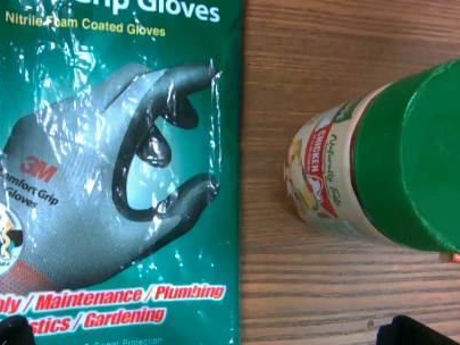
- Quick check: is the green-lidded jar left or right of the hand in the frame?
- right
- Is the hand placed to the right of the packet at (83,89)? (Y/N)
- Y
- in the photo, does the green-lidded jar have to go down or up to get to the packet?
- up
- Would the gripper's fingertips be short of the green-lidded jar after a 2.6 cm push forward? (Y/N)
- Y
